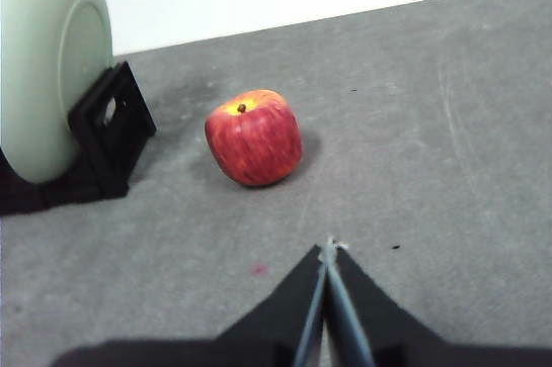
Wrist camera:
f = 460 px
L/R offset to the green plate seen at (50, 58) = 19.8 cm to the left
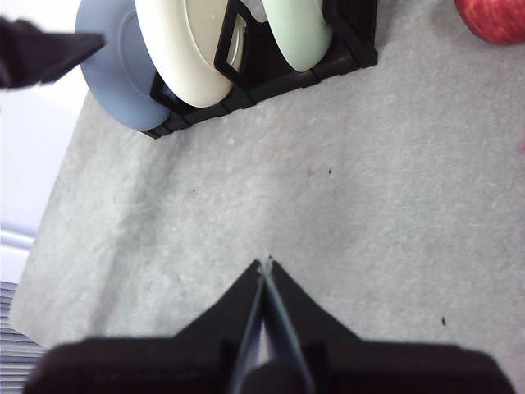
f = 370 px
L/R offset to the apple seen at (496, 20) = 16.0 cm to the right
